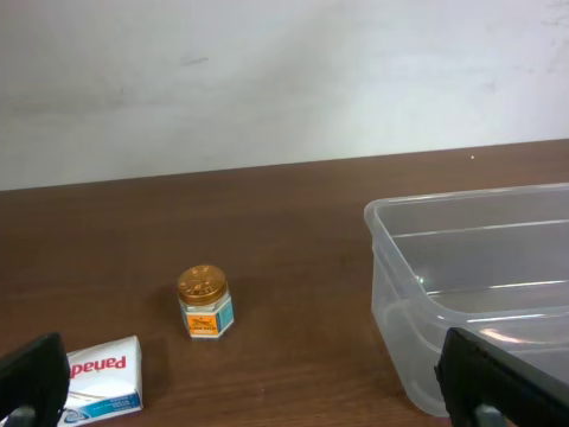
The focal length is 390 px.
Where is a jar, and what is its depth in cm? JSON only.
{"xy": [204, 297], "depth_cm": 29.2}
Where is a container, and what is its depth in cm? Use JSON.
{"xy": [505, 262], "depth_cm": 32.6}
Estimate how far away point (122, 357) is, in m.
0.27
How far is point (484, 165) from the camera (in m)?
0.57
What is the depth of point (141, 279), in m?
0.39
